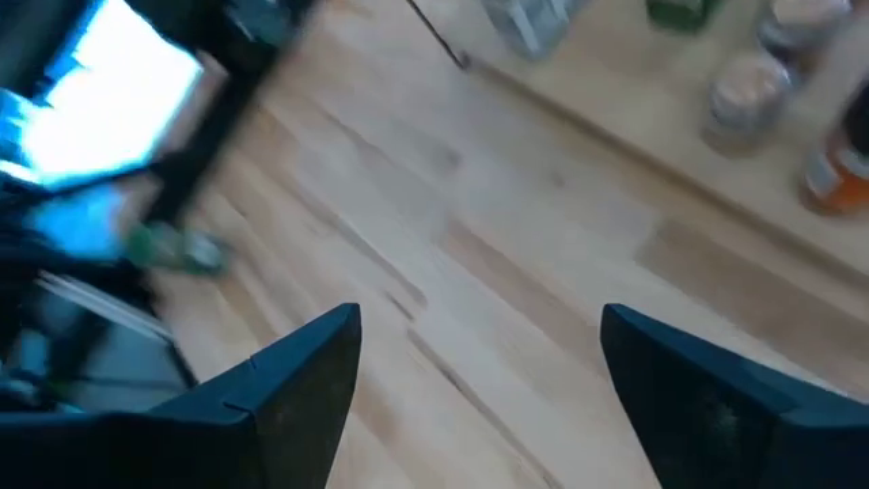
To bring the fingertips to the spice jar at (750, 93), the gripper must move six inches right, two inches up and six inches forward.
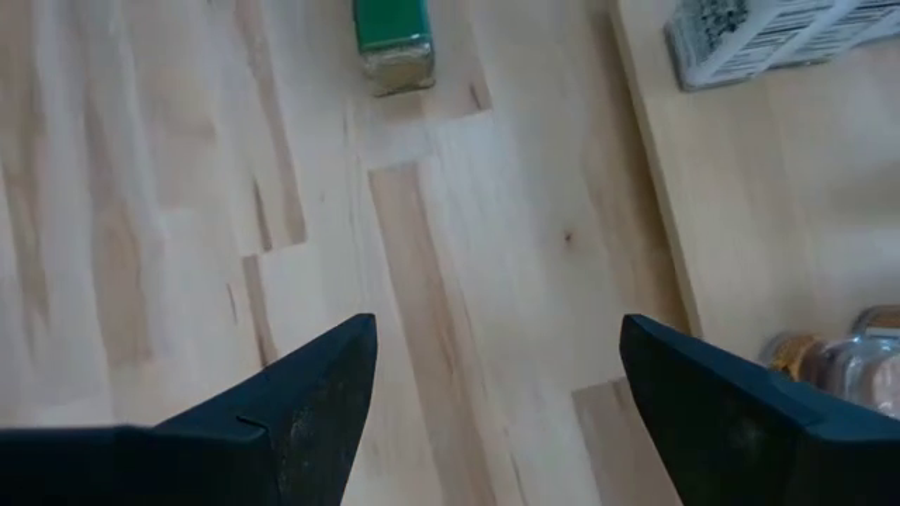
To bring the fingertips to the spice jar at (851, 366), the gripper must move six inches right, two inches down and two inches forward.
